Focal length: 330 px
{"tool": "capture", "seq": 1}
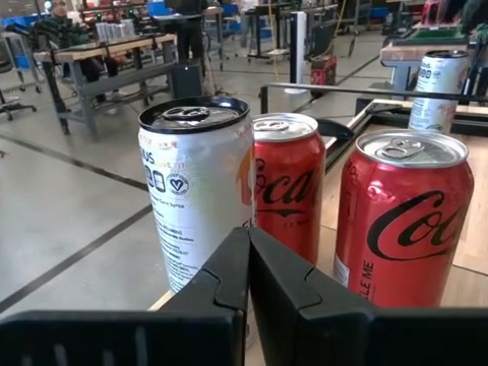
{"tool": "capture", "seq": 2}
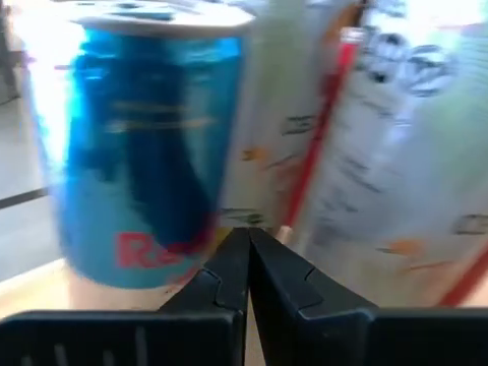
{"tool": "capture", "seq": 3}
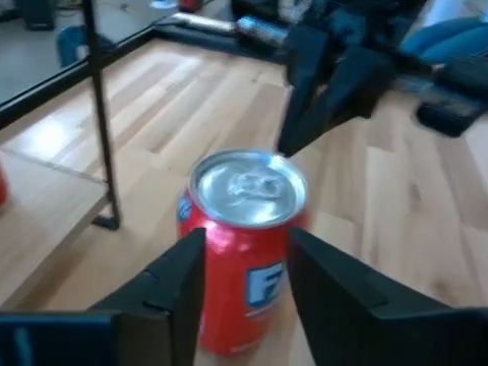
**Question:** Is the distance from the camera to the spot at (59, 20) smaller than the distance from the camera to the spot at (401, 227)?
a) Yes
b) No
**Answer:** b

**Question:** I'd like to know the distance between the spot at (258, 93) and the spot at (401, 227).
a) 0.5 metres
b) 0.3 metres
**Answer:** b

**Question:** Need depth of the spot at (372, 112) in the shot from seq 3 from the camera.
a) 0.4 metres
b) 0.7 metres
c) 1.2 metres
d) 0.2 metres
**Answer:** d

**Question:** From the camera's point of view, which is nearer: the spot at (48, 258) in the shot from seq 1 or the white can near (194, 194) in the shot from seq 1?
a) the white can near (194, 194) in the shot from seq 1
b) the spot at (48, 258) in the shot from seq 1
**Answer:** a

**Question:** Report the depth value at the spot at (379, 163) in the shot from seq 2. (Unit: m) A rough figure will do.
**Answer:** 0.1 metres

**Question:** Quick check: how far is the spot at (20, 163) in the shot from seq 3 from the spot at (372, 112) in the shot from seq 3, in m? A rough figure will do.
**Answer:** 0.3 metres

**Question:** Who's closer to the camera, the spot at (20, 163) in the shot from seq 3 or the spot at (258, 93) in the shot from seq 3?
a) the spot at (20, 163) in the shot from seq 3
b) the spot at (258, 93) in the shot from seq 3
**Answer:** a

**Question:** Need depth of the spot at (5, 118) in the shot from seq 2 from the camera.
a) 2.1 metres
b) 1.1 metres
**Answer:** a

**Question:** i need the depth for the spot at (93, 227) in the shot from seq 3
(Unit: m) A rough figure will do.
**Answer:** 0.3 metres

